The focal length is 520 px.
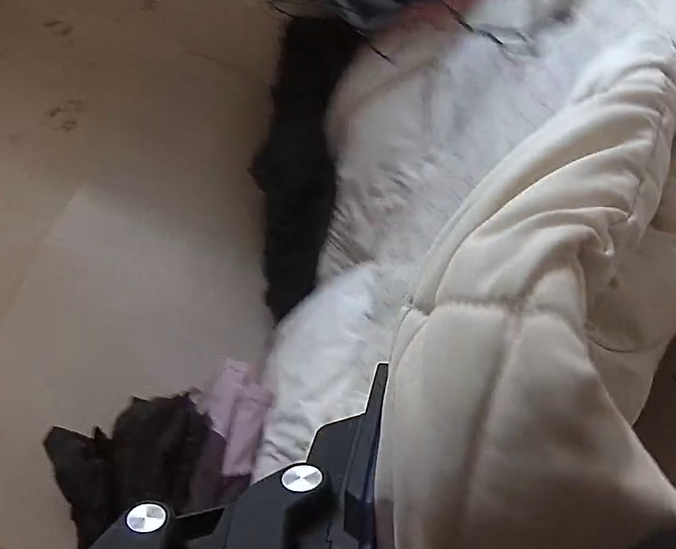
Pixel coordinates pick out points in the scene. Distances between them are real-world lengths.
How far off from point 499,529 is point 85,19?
1.694 metres

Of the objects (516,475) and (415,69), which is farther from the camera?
(415,69)

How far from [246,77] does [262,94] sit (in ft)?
0.257

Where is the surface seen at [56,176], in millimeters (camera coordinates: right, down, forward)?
(-705, -226, 1146)

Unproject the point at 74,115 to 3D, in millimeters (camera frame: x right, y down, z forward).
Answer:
(-717, -401, 1222)

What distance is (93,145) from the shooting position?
121.6cm

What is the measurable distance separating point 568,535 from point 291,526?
0.042 m

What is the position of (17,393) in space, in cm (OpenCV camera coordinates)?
(-67.7, 24.1, 92.0)

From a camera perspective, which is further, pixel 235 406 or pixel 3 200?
pixel 3 200

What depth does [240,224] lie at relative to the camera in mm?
1274

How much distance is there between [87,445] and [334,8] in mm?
977

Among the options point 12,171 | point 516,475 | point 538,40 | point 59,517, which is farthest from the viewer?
point 12,171

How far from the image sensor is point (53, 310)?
1.026m

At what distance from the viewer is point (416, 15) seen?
95.6 centimetres

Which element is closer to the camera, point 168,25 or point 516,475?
point 516,475

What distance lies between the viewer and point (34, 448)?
0.891 meters

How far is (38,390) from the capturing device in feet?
3.095

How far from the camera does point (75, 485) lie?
0.665 m

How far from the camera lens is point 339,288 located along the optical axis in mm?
850

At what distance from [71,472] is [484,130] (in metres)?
0.774

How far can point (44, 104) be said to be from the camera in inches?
47.21

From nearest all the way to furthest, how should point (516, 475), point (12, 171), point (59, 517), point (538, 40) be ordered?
point (516, 475)
point (538, 40)
point (59, 517)
point (12, 171)

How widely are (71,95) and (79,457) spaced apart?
3.220 ft
